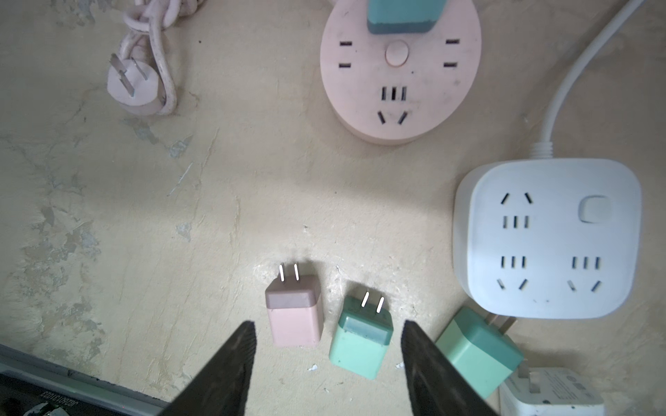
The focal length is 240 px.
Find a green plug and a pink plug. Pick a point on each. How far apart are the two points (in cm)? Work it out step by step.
Green plug: pixel (360, 338), depth ≈ 17.7 cm
Pink plug: pixel (293, 313), depth ≈ 18.4 cm
Gap in the image plane ≈ 5.3 cm
Depth gap = 18.4 - 17.7 = 0.7 cm
Straight-line distance = √(gap in the image plane² + depth gap²) = √(5.3² + 0.7²) = 5.3 cm
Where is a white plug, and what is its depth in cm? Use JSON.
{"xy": [552, 392], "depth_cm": 16.5}
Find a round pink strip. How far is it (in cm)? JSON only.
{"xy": [396, 119], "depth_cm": 15.4}
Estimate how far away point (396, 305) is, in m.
0.199
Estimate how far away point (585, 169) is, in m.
0.142
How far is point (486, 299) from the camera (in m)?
0.158
